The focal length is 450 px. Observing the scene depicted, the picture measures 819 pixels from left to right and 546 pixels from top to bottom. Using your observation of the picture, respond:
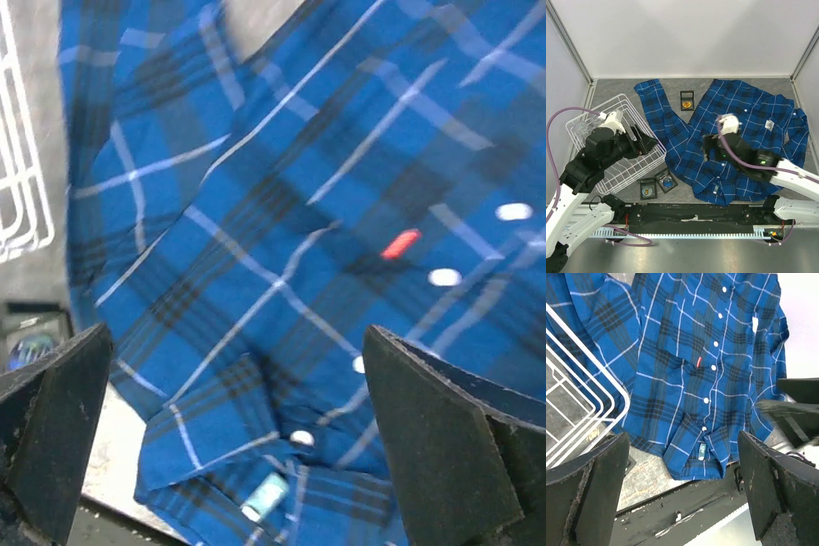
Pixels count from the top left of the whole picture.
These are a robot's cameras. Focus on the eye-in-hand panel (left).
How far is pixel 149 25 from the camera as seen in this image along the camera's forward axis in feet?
1.23

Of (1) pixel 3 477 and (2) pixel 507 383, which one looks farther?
(2) pixel 507 383

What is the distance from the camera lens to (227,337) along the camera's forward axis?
0.33 m

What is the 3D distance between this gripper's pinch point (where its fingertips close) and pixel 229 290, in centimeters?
18.1

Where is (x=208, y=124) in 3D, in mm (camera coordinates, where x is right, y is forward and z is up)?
(-52, 353, 119)

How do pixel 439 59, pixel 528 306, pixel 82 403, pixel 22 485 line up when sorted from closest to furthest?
1. pixel 22 485
2. pixel 82 403
3. pixel 528 306
4. pixel 439 59

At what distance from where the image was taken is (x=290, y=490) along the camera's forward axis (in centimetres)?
30.5

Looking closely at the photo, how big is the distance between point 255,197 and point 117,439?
0.22m

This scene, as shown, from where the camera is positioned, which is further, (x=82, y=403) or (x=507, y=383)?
(x=507, y=383)

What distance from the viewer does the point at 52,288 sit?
36.1 centimetres

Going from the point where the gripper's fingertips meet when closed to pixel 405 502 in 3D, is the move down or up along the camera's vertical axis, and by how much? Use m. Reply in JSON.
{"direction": "down", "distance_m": 0.037}

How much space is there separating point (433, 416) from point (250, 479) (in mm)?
254

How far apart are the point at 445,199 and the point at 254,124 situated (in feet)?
0.52

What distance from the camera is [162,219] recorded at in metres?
0.35

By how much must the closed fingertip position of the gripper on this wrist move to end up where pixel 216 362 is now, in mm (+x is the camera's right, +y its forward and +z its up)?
(-29, 178, -45)

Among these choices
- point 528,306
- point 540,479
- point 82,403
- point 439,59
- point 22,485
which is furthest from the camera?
point 439,59

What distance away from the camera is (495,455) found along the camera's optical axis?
0.247ft

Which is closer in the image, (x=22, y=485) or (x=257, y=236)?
(x=22, y=485)

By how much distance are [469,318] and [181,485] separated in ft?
0.77

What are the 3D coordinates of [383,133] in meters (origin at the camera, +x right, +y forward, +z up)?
(0.084, 0.350, 0.108)

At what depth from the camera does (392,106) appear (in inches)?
13.93

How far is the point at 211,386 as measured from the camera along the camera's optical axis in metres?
0.32

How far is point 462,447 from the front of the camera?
0.09 metres

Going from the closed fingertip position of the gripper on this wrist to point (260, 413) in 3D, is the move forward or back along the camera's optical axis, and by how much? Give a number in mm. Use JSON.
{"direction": "forward", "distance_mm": 162}

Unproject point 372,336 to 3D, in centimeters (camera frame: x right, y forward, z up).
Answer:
(3.1, 14.1, -2.0)

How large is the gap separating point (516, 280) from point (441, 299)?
5.4 cm

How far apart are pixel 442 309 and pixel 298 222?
0.12 metres
